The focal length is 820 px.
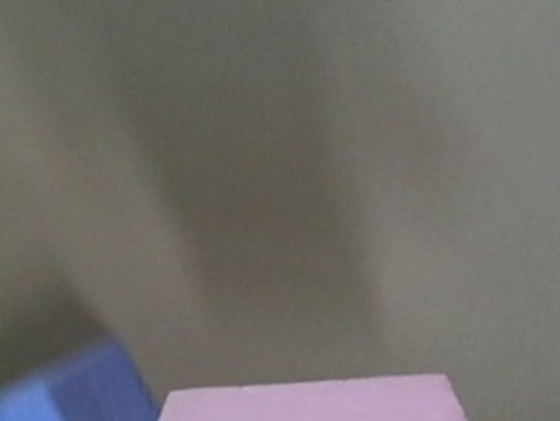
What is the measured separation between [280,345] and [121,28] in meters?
0.13

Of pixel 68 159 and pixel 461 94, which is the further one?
pixel 68 159

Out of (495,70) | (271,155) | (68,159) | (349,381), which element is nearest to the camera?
(349,381)

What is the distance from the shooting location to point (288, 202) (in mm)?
309

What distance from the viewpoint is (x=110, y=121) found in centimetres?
32.3

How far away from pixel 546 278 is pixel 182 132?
14.5 centimetres

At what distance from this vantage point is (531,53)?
280 millimetres

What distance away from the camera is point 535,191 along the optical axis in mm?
285

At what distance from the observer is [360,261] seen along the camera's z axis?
30.5cm

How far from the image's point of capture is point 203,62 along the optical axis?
1.018 feet

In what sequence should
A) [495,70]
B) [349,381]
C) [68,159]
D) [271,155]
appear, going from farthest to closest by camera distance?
[68,159] > [271,155] > [495,70] > [349,381]

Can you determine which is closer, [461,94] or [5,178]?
[461,94]

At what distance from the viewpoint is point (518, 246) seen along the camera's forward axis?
0.29 metres

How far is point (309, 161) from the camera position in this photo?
12.00 inches

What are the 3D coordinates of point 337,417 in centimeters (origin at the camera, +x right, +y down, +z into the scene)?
(1.1, 4.1, 15.9)

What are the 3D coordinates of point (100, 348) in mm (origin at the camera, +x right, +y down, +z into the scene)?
(-71, 56, 335)

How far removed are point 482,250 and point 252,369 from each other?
0.10 metres

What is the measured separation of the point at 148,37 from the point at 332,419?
7.73 inches

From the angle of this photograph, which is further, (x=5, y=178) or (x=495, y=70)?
(x=5, y=178)

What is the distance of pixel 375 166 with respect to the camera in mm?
299

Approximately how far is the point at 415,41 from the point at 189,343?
144 millimetres

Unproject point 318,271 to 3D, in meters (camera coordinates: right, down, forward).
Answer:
(0.015, 0.023, 0.309)

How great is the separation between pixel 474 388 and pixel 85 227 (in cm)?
16.3
